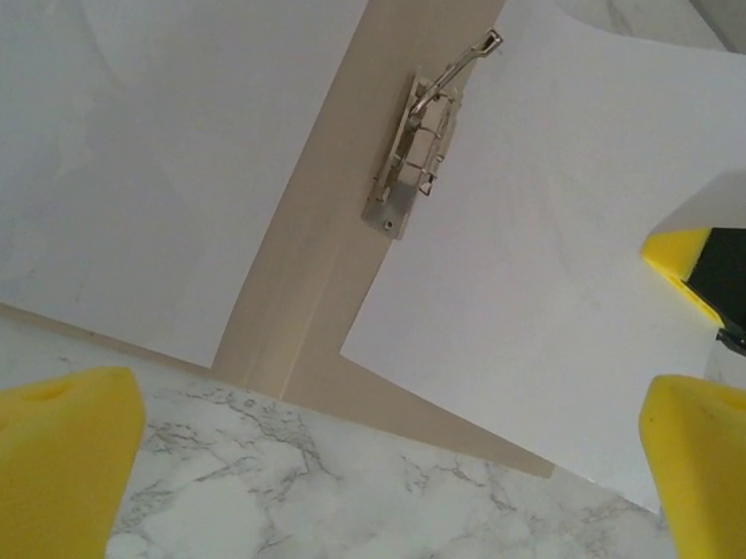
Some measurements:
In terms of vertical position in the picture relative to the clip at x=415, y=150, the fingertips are further down.
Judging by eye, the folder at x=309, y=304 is 10.9 inches from the camera.
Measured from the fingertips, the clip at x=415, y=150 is 8.9 inches away.
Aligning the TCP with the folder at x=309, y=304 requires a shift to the left.
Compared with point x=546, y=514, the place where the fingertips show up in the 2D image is higher.
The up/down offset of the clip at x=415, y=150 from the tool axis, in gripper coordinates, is 1.4 inches down.
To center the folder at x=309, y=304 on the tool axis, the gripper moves 1.8 inches left and 3.8 inches down.
